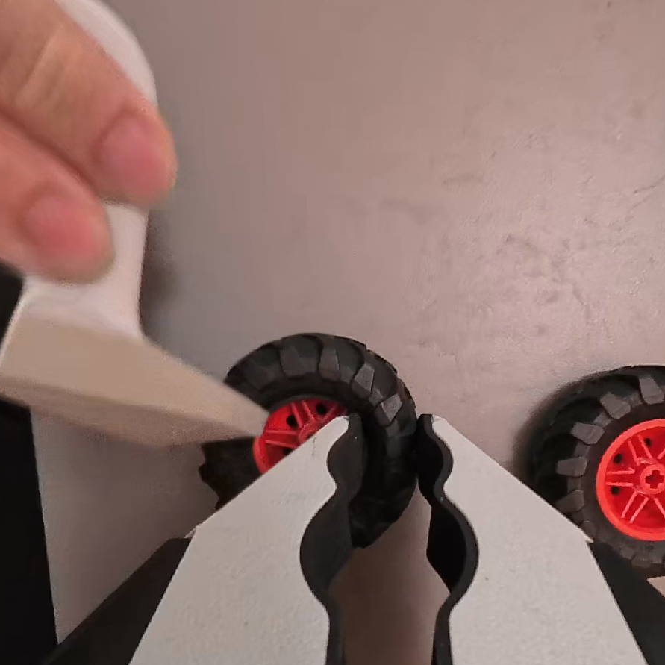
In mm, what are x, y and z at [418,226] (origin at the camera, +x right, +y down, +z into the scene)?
(23, -26, 170)

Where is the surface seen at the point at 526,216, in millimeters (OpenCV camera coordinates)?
(52, -29, 167)

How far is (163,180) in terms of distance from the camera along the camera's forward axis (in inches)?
4.27

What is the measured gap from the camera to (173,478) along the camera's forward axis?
0.171 metres

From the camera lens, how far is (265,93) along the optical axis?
0.175 metres

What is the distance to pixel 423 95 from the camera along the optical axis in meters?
0.172

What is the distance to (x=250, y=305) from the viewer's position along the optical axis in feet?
0.565

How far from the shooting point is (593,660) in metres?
0.064

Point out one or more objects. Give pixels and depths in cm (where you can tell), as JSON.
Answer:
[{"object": "red spoked hub", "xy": [303, 420]}, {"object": "grey matte tabletop", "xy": [445, 72], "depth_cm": 17.2}]

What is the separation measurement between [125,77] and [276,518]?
69mm

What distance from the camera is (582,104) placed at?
0.551ft

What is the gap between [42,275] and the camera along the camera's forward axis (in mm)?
95
